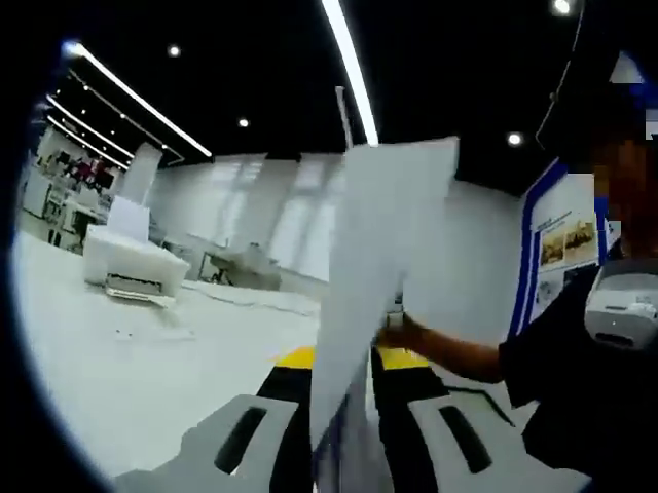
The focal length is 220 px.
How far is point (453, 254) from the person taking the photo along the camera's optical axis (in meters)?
2.255

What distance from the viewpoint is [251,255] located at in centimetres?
239.4

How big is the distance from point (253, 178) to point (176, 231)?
7.155ft

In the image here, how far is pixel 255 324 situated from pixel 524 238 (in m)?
2.702

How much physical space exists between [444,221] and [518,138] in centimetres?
132.7

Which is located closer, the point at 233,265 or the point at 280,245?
the point at 233,265

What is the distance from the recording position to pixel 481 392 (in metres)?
1.722

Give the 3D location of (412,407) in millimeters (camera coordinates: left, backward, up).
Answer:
(-21, -52, -50)

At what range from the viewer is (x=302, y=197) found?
9.753 ft

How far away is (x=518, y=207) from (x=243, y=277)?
11.911 feet

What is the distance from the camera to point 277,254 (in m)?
2.840

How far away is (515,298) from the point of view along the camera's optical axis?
6.218ft

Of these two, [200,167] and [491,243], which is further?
[200,167]

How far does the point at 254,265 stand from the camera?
2.363m

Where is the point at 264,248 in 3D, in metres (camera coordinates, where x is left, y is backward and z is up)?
(1.154, -2.901, -0.020)

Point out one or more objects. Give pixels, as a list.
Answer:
- white box (135,262)
- table (123,349)

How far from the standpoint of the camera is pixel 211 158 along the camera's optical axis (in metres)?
3.772

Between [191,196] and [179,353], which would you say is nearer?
[179,353]
